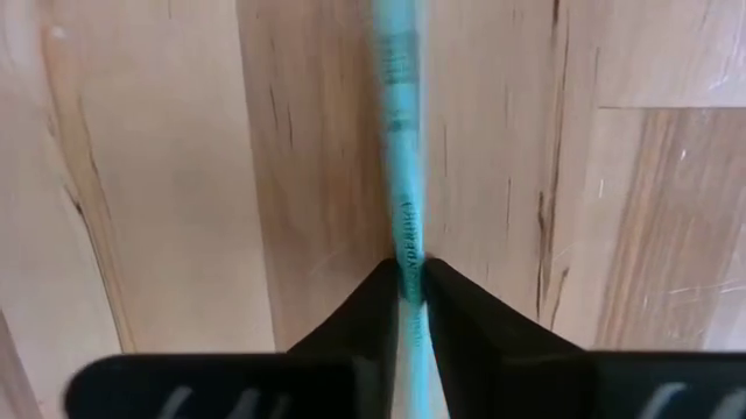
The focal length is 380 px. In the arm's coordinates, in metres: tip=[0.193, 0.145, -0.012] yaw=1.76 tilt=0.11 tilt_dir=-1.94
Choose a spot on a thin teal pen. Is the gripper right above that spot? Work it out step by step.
Thin teal pen: pixel (400, 175)
Where the gripper would land: (417, 266)
Error right in the picture: about -0.006 m
Error up in the picture: about 0.029 m
Picture right, in the arm's axes = (cos(yaw), sin(yaw)) = (cos(1.76), sin(1.76)) = (-0.188, 0.982)
Picture up, in the arm's axes = (-sin(yaw), cos(yaw)) = (-0.982, -0.188)
Move = error right * picture right + error up * picture up = -0.006 * (-0.188, 0.982) + 0.029 * (-0.982, -0.188) = (-0.027, -0.011) m
New position = tip + move = (0.193, 0.145) + (-0.027, -0.011) = (0.166, 0.134) m
Distance to move = sqrt((-0.027)^2 + (-0.011)^2) = 0.029 m
Lined up (within 0.02 m)? 0.029 >= 0.02, so no
